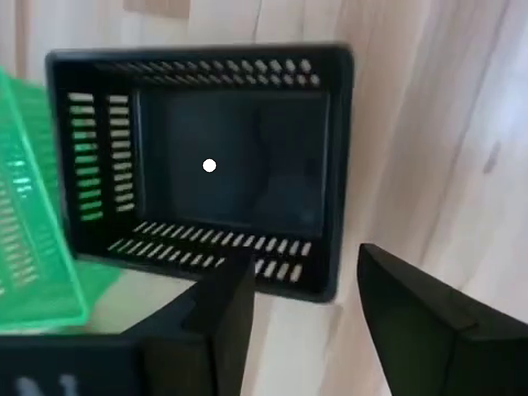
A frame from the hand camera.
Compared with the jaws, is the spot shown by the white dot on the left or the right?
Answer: left
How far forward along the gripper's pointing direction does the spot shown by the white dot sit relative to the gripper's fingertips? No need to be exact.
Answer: about 13 cm
